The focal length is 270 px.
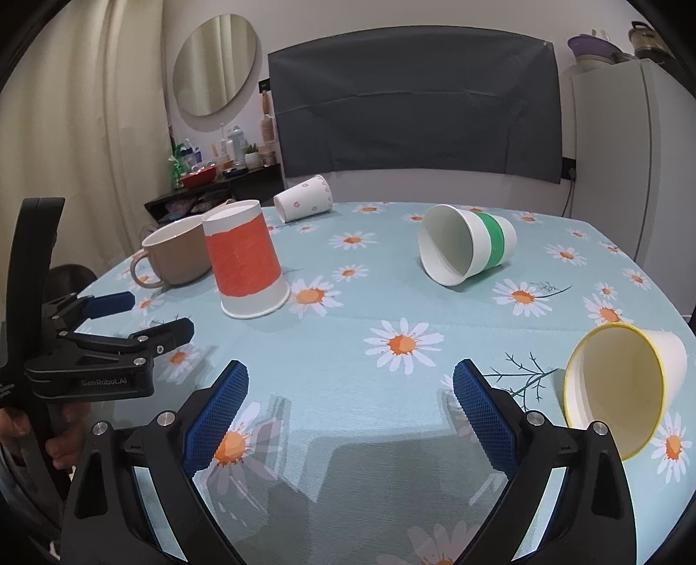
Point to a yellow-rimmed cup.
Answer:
(617, 386)

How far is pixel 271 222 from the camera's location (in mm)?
482

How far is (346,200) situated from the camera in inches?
42.04

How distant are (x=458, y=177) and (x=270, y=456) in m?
1.021

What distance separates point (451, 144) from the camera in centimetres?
81.5

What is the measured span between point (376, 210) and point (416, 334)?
33.0 centimetres

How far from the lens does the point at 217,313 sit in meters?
0.239

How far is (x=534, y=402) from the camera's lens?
122 millimetres

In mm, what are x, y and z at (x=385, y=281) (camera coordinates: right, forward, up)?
(38, 259, 8)

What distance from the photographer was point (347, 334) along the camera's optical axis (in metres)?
0.199

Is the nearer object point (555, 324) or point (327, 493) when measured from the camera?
point (327, 493)

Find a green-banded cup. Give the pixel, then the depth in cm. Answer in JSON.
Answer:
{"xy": [465, 250], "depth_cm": 27.7}

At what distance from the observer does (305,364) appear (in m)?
0.176

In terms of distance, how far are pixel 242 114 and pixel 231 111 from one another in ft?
0.241

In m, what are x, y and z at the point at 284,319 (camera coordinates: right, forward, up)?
(-0.053, 0.222, -0.025)

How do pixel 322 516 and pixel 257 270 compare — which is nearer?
pixel 322 516

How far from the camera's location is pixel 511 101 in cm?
64.3

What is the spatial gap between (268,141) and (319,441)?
1.190 metres

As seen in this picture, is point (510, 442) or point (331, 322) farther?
point (331, 322)
